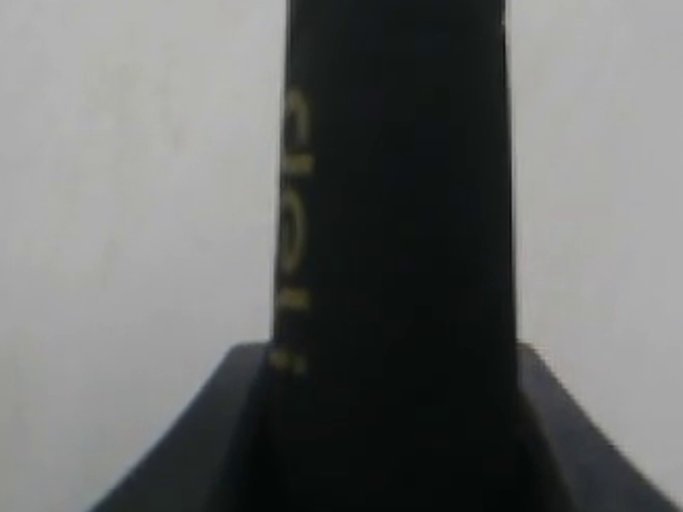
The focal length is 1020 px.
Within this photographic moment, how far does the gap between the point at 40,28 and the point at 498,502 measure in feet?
0.557

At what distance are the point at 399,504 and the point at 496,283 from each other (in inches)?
0.81

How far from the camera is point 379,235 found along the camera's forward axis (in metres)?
0.087

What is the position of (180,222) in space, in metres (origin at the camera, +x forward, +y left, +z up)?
(0.226, 0.035, 0.007)

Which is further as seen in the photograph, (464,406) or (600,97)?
(600,97)

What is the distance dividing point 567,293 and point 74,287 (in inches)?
4.50

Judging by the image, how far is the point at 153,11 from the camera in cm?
23.0

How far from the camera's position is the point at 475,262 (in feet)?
0.293

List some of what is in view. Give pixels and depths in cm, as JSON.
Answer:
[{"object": "black handle", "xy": [393, 105], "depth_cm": 8.8}]

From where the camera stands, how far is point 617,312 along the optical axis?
252mm

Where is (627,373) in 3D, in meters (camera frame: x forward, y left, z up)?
(0.251, -0.069, -0.028)

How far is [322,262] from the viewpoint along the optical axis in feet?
0.290

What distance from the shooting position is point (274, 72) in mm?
236

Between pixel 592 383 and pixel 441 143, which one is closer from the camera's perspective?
pixel 441 143

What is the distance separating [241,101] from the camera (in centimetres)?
23.3

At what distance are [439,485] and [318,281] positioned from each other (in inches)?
0.76

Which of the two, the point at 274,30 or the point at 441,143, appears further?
the point at 274,30

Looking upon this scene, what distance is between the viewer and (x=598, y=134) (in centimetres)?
25.7
